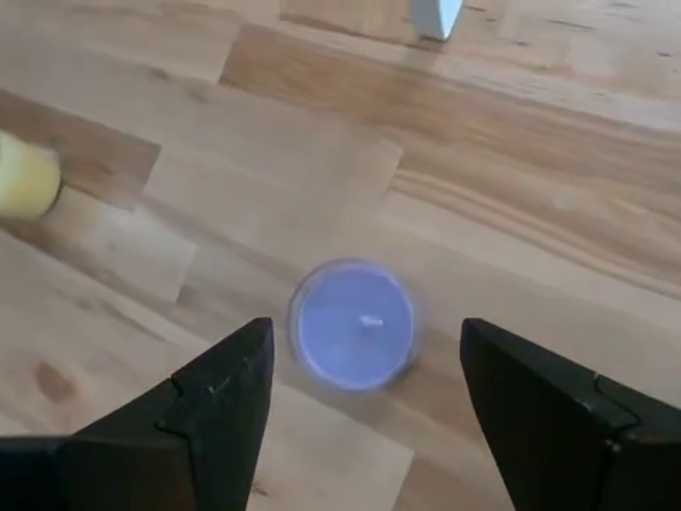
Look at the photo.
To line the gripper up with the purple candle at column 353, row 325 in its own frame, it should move 0.1 cm to the left and 3.3 cm down.
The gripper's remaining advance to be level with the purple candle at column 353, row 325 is 6.5 cm.
